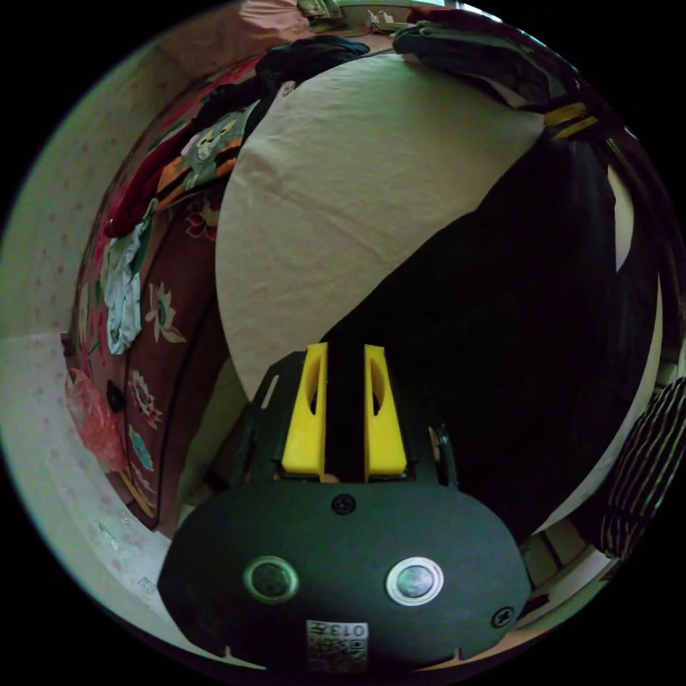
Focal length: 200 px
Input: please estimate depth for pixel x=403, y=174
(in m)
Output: 0.170
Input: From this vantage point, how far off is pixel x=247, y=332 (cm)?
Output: 22.2
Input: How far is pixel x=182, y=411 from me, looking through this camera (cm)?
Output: 43.9
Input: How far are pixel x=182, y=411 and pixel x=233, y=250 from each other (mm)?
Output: 495
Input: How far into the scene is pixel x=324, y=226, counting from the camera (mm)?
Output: 193
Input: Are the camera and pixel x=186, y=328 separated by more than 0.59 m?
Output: no
